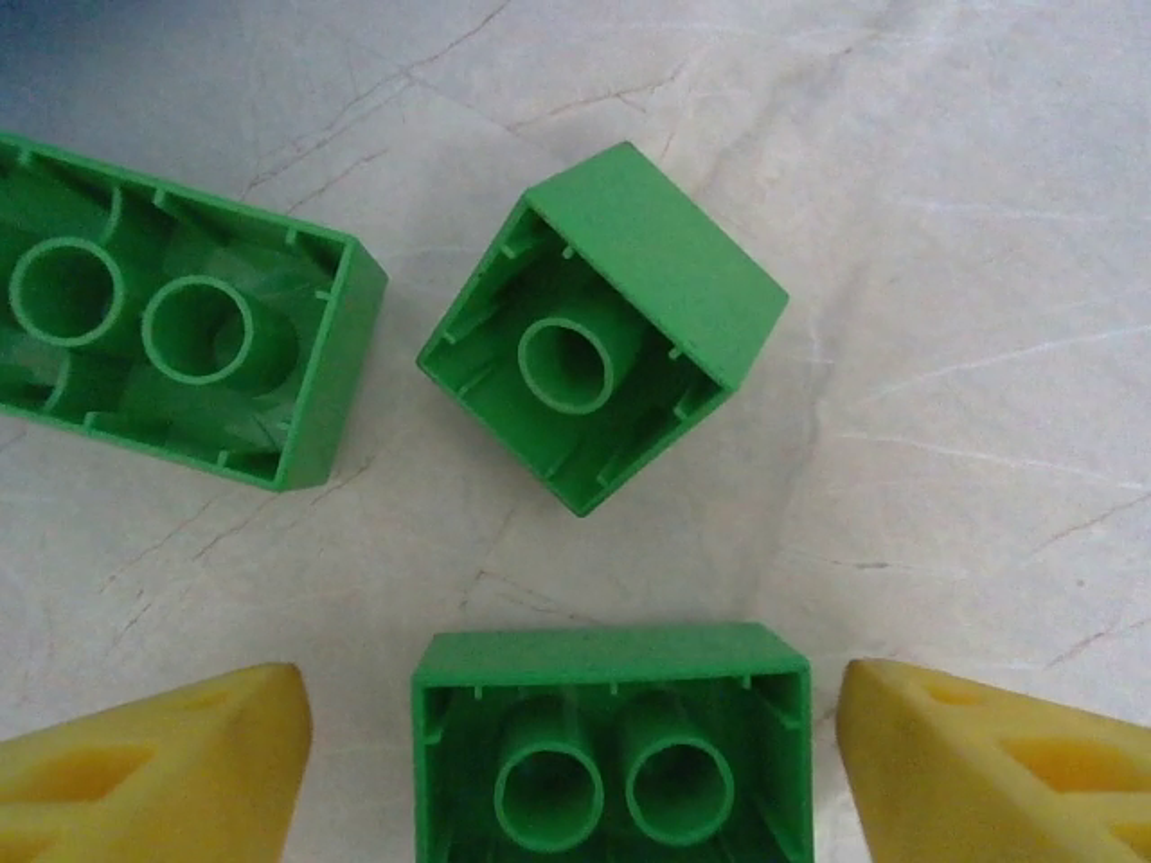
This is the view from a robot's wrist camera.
is the green lego at (614, 315) thinner than 8.4 cm across yep
Report the point-to-point distance between the green lego at (614, 315) and the green brick at (653, 745). around 5.2 cm
What's the range from the camera to the green brick at (653, 745)? around 8.5 cm
What's the distance from my viewpoint to the green lego at (614, 315)? around 8.5 cm
